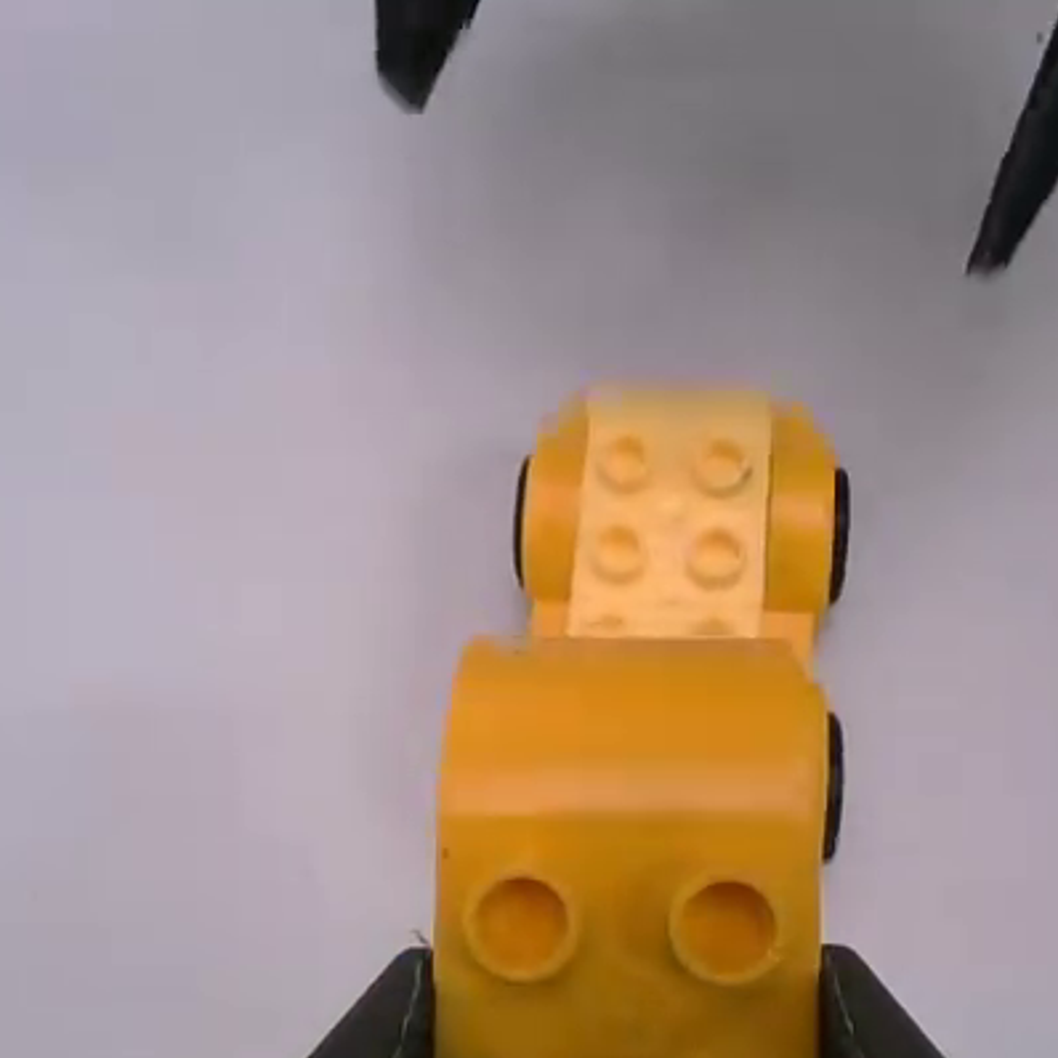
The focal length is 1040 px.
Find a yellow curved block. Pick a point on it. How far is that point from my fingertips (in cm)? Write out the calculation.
Where the fingertips would meet: pixel (607, 1011), depth ≈ 9.5 cm
Yellow curved block: pixel (636, 785), depth ≈ 8.5 cm
Ahead = object depth - fingertip depth = 8.5 - 9.5 = -1.0 cm
Right of the fingertips ≈ 0.2 cm
Down from the fingertips ≈ -2.2 cm
Distance = √(ahead² + right² + down²) = √((-1.0)² + 0.2² + (-2.2)²) = 2.4 cm
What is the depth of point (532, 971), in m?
0.080
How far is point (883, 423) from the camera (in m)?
0.219
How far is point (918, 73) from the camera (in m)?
0.248
